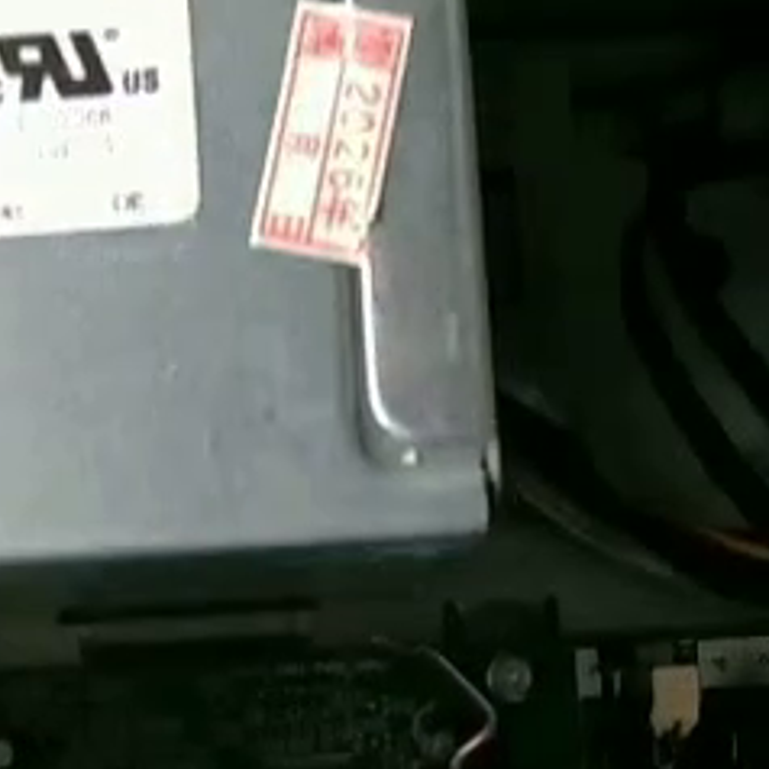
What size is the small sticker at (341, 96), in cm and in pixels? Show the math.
True size: about 1.5 cm
Edges: (309, 253), (359, 10)
Size in pixels = sqrt((359 - 309)^2 + (253 - 10)^2) = 248 px
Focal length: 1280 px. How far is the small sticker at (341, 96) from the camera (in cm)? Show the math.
Distance = focal length * true size / size in pixels = 1280 * 1.5 / 248 = 7.7 cm
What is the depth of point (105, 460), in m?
0.07
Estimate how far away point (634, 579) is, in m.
0.22
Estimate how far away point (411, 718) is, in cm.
21.3
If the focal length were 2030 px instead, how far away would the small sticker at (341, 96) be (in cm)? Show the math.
Distance = focal length * true size / size in pixels = 2030 * 1.5 / 248 = 12.3 cm
